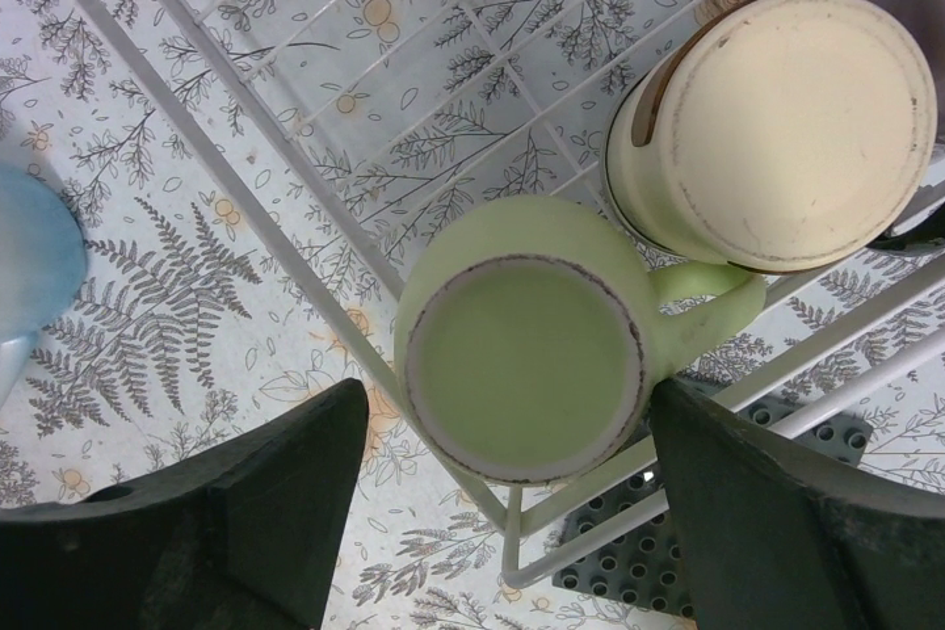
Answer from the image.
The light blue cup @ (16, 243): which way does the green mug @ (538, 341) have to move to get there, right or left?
left
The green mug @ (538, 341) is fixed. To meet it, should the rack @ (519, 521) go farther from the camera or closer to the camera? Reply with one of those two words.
closer
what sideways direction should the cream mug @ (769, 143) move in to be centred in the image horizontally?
left
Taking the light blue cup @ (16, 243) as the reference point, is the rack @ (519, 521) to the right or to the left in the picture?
right
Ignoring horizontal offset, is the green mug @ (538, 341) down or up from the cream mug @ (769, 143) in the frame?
down
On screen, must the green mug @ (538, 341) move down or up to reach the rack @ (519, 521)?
down
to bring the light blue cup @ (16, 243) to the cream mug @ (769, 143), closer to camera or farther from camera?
closer
